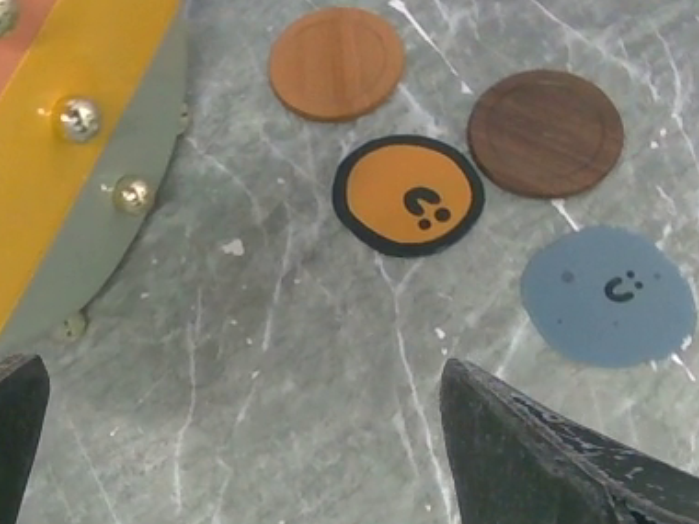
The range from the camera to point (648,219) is 435 millimetres.
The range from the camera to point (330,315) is 426 millimetres.
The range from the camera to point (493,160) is 449 millimetres.
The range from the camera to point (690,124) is 457 millimetres.
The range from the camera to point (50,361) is 426 millimetres.
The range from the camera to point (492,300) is 423 millimetres.
